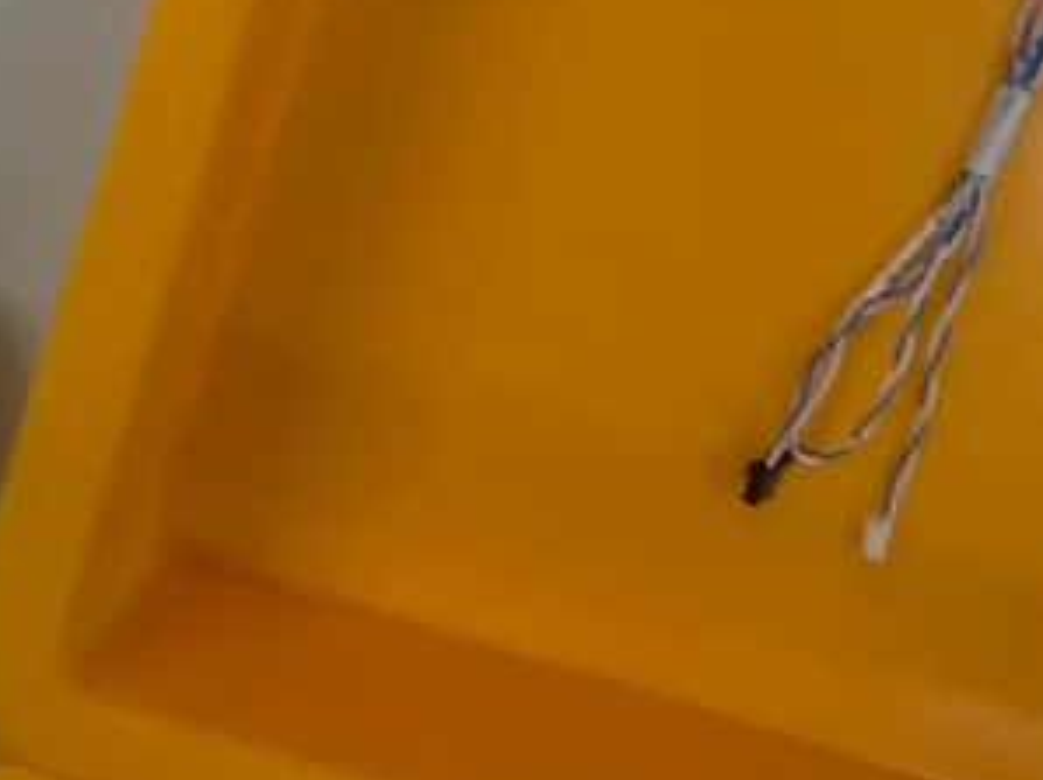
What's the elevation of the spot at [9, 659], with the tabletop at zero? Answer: 66 millimetres.
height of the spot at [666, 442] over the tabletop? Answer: 0 millimetres.
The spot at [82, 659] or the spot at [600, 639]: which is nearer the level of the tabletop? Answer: The spot at [600, 639].
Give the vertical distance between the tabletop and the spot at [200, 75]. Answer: 63 millimetres.
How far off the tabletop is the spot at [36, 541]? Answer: 65 millimetres.
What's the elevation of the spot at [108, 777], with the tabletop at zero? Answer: 66 millimetres.
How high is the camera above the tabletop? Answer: 285 millimetres.
